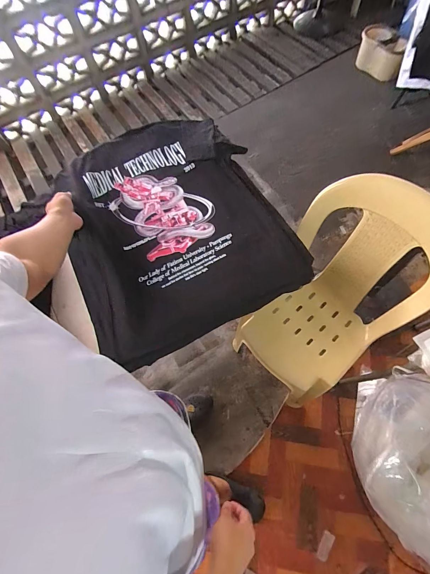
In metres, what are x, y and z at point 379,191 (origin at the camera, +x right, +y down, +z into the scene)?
(0.455, -0.264, 0.781)

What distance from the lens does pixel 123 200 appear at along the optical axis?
0.84 metres

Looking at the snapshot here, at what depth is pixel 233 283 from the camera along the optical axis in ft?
2.35

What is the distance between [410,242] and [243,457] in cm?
103.8

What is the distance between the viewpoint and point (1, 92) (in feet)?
6.84

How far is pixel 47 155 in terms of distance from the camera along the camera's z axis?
2.38 metres

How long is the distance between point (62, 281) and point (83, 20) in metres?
2.36

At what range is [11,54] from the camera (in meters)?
1.97

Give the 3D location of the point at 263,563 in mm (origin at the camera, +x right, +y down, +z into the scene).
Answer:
(184, 1041, 1066)

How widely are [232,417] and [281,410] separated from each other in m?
0.23

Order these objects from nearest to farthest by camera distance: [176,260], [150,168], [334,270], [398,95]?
[176,260], [150,168], [334,270], [398,95]

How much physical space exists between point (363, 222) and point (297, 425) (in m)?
0.93

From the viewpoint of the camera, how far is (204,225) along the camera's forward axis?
781mm

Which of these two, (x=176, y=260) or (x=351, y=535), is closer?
(x=176, y=260)

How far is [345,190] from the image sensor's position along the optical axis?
0.82 m

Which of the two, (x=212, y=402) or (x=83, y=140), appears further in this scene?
(x=83, y=140)

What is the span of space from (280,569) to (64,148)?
288.7cm

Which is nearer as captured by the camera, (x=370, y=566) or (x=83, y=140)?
(x=370, y=566)

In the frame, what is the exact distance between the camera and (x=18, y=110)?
218.1 centimetres

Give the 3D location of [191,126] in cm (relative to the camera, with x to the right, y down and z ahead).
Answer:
(-7.5, -51.3, 90.2)

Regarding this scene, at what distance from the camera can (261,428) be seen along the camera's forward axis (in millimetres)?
1266

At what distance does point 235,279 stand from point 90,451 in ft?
1.74

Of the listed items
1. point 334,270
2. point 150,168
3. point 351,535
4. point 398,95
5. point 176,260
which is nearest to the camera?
point 176,260
